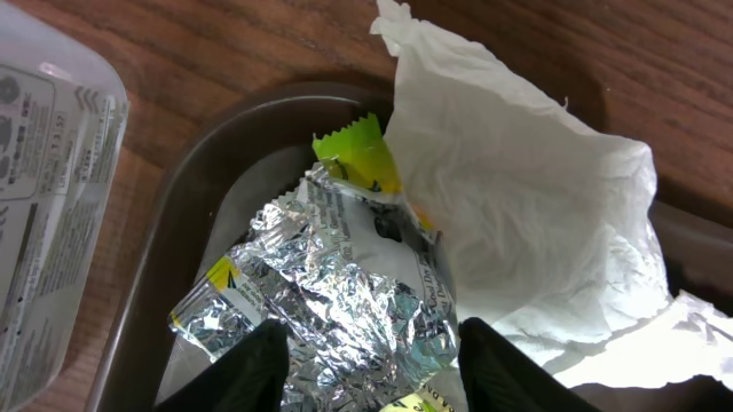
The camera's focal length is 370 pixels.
**Question:** Can you tell me whether the spot at pixel [368, 81] or the spot at pixel [489, 239] is closer to the camera?
**Answer:** the spot at pixel [489, 239]

**Question:** What's the z-distance of the spot at pixel [616, 238] from the camera?
**Answer:** 99 mm

**Question:** Next, the distance between the spot at pixel [268, 152] and the spot at pixel [670, 330].
**Answer:** 128 mm

**Question:** Distance of the spot at pixel [317, 58] from the lens?
**Answer:** 118 mm

